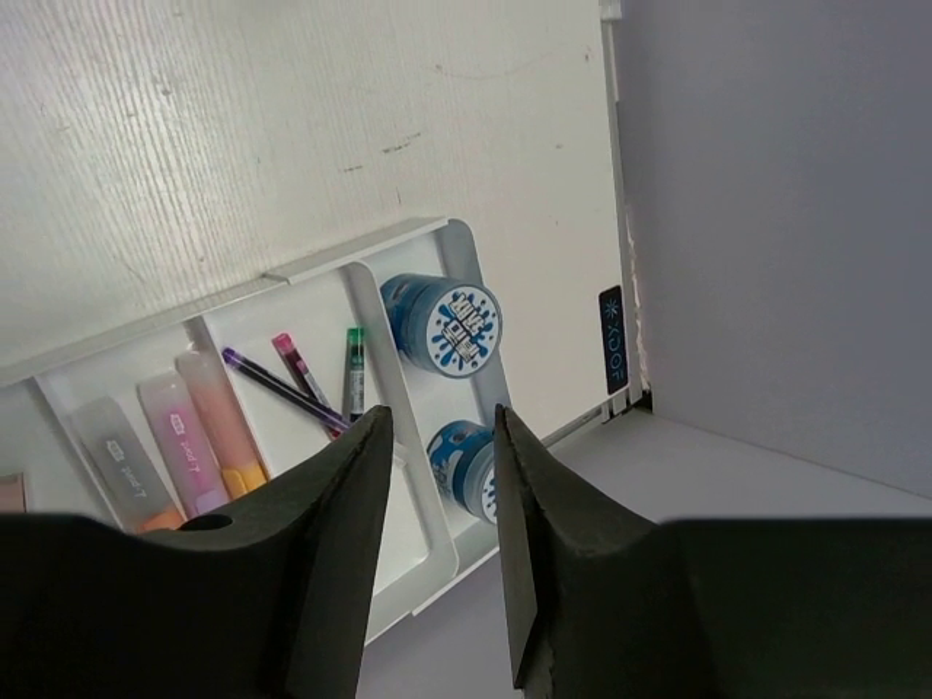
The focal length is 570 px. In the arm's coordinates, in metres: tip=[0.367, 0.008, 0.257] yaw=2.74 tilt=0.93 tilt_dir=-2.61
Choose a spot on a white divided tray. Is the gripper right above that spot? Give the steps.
White divided tray: pixel (322, 294)
Going straight down, the gripper lands at: (214, 329)
Offset right in the image: about 0.076 m
Offset up in the image: about 0.014 m
Image right, in the arm's axes = (cos(yaw), sin(yaw)) = (cos(2.74), sin(2.74)) = (-0.920, 0.391)
Image up, in the arm's axes = (-sin(yaw), cos(yaw)) = (-0.391, -0.920)
Move = offset right * image right + offset up * image up = 0.076 * (-0.920, 0.391) + 0.014 * (-0.391, -0.920) = (-0.075, 0.017) m
New position = tip + move = (0.367, 0.008) + (-0.075, 0.017) = (0.292, 0.025) m
Distance to move = sqrt((-0.075)^2 + 0.017^2) = 0.077 m
Lined up (within 0.02 m)? 0.077 >= 0.02, so no
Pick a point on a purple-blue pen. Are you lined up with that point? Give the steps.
Purple-blue pen: pixel (248, 367)
Going straight down, the gripper lands at: (214, 329)
Offset right in the image: about 0.024 m
Offset up in the image: about -0.029 m
Image right, in the arm's axes = (cos(yaw), sin(yaw)) = (cos(2.74), sin(2.74)) = (-0.920, 0.391)
Image up, in the arm's axes = (-sin(yaw), cos(yaw)) = (-0.391, -0.920)
Move = offset right * image right + offset up * image up = 0.024 * (-0.920, 0.391) + (-0.029) * (-0.391, -0.920) = (-0.011, 0.036) m
New position = tip + move = (0.367, 0.008) + (-0.011, 0.036) = (0.356, 0.044) m
Distance to move = sqrt((-0.011)^2 + 0.036^2) = 0.038 m
Lined up (within 0.02 m)? 0.038 >= 0.02, so no
